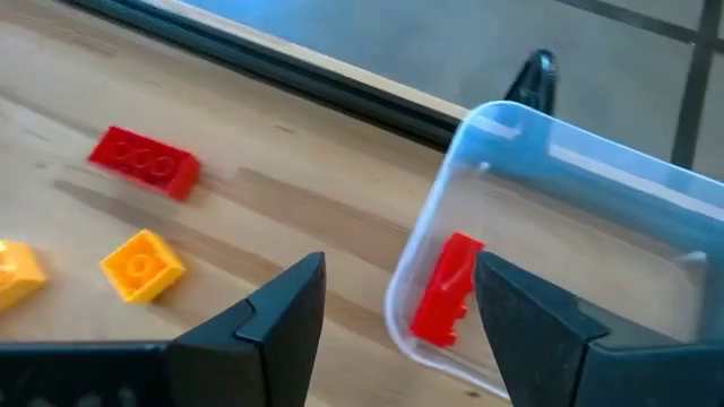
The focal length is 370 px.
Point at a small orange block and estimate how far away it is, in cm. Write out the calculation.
Location: (141, 267)
Opposite edges: (123, 244), (160, 291)
Apparent size = √((160 − 123)² + (291 − 244)²) = 60 px
Physical size ≈ 3.7 cm
Distance from the camera = focal length × physical size / apparent size = 370 × 3.7 / 60 = 22.8 cm
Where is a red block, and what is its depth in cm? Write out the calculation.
Location: (162, 167)
Opposite edges: (100, 142), (196, 181)
Apparent size = √((196 − 100)² + (181 − 142)²) = 104 px
Physical size ≈ 6.8 cm
Distance from the camera = focal length × physical size / apparent size = 370 × 6.8 / 104 = 24.2 cm
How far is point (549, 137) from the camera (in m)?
0.20
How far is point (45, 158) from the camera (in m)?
0.27
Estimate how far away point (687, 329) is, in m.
0.23
